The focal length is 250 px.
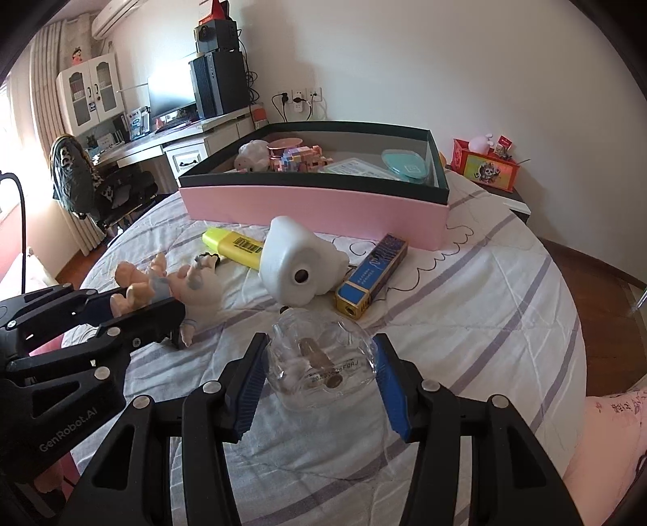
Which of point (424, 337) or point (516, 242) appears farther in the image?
point (516, 242)

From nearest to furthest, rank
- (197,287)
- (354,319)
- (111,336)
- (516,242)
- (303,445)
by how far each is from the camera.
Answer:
(111,336) < (303,445) < (197,287) < (354,319) < (516,242)

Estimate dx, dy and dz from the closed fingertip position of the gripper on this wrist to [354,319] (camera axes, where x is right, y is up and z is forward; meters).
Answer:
(0.023, 0.009, 0.032)

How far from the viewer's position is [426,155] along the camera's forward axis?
1.121 ft

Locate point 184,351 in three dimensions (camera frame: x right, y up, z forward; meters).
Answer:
(-0.093, -0.051, 0.149)

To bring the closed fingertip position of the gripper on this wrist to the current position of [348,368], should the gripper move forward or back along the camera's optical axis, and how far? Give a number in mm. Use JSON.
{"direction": "back", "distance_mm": 26}

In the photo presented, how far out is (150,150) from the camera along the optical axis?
99.1cm

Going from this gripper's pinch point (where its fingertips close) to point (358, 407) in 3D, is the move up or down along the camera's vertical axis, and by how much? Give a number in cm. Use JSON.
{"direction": "down", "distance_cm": 3.3}

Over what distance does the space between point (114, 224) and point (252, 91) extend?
4.328 ft

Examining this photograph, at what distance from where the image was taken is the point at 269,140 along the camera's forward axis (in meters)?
0.394

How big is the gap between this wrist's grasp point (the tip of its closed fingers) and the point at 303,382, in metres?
0.032

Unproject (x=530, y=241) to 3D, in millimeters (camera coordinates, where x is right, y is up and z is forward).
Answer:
(237, 40, 203)

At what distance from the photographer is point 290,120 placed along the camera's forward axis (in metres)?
1.240

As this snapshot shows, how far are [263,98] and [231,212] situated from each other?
1383 millimetres

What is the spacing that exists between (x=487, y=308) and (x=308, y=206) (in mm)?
171

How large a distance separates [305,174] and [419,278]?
0.412 feet

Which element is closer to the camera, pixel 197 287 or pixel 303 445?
pixel 303 445

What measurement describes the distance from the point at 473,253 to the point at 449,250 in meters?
0.024

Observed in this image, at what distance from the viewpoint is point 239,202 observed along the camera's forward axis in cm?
23.8

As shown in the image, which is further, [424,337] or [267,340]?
[424,337]

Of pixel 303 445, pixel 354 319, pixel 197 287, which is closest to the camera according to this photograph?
pixel 303 445

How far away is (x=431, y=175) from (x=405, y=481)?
282mm

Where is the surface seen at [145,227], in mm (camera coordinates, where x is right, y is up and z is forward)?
(-237, 68, 276)

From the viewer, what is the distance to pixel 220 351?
15.0 centimetres

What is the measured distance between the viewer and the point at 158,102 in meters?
1.137

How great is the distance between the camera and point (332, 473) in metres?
0.095

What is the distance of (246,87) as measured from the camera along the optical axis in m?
1.070
